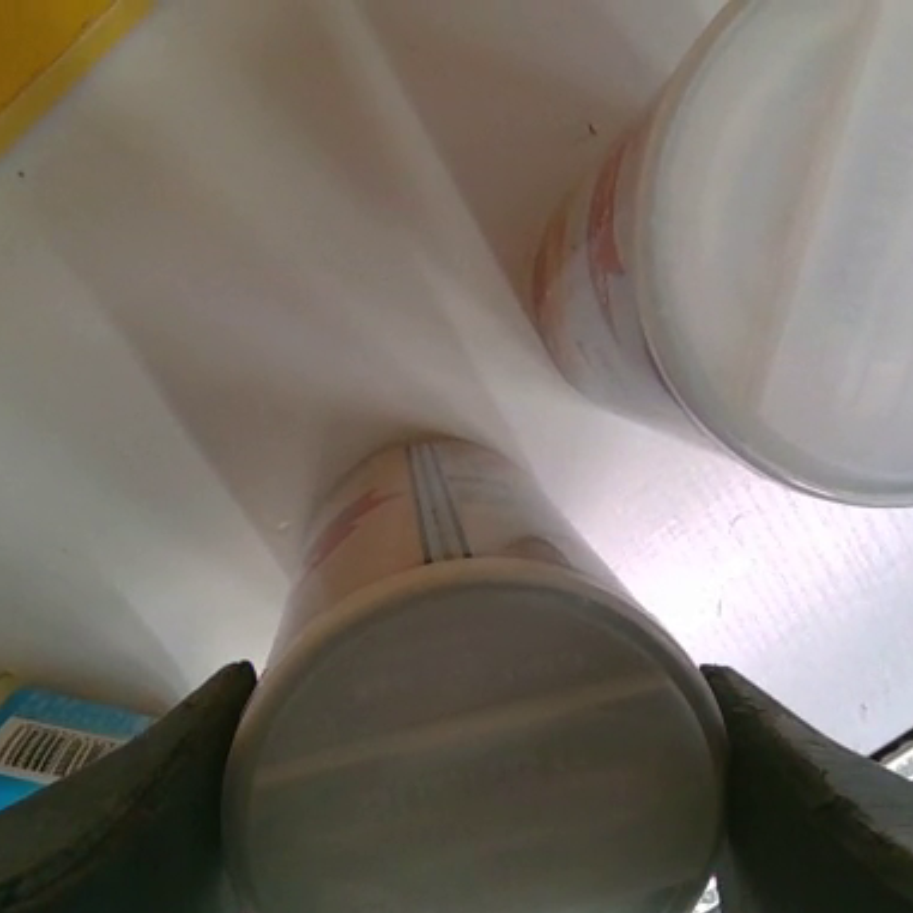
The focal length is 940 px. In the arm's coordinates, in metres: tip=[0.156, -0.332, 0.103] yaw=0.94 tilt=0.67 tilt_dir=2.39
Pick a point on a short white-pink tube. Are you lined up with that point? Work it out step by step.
Short white-pink tube: pixel (475, 803)
Going straight down, the gripper lands at: (487, 692)
Gap right in the image ≈ -0.004 m
Gap up in the image ≈ -0.003 m
Image right, in the arm's axes = (cos(yaw), sin(yaw)) = (cos(0.94), sin(0.94)) = (0.590, 0.808)
Image up, in the arm's axes = (-sin(yaw), cos(yaw)) = (-0.808, 0.590)
Move = gap right × image right + gap up × image up = -0.004 × (0.590, 0.808) + (-0.003) × (-0.808, 0.590) = (0.000, -0.005) m
Goal = tip + move = (0.156, -0.332) + (0.000, -0.005) = (0.156, -0.337) m
Length of the move = √(0.000² + (-0.005)²) = 0.005 m
Lined up (within 0.02 m)? 0.005 < 0.02, so yes
